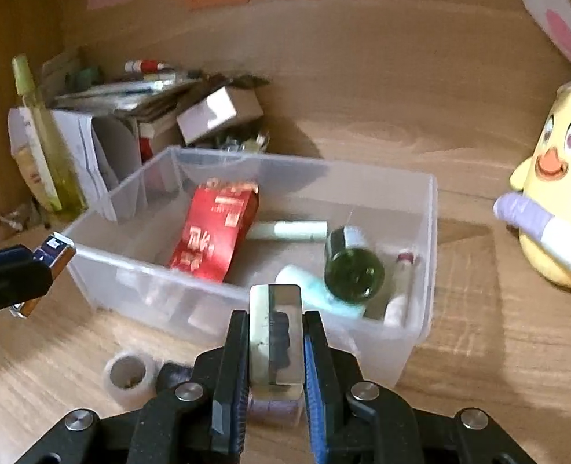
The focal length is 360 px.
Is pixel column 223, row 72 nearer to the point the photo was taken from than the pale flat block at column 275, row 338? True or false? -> false
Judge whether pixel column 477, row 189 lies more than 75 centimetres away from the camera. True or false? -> false
